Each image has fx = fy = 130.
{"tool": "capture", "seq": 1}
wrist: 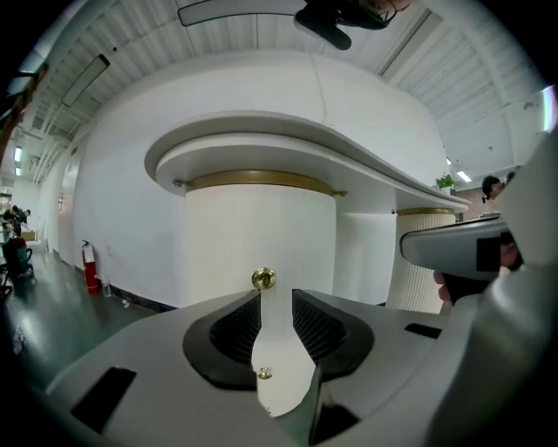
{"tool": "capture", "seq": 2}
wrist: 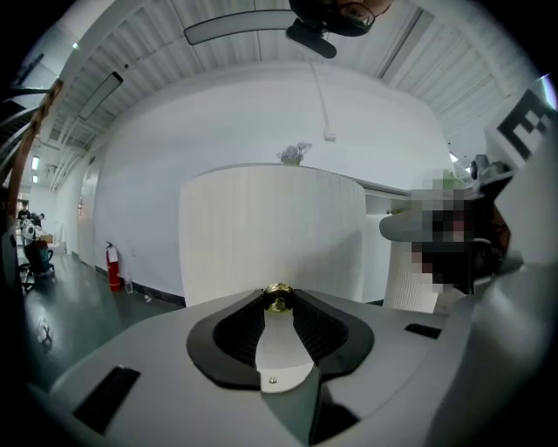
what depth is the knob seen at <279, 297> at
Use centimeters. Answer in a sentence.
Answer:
The camera is 10.0 cm from the knob seen at <279, 297>.
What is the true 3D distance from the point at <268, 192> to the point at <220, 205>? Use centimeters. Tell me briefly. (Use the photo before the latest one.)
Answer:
About 5.8 cm, straight-line.
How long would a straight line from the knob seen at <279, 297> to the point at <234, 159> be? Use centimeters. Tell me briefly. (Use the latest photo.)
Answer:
Best guess: 98.1 cm.
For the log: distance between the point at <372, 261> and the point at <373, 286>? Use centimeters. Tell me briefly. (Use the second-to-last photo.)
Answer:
Approximately 19.4 cm.
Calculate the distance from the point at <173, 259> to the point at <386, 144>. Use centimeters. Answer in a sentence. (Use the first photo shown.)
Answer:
It's about 174.3 cm.
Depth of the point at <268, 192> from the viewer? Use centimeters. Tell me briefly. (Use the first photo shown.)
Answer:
Maybe 15.2 cm.
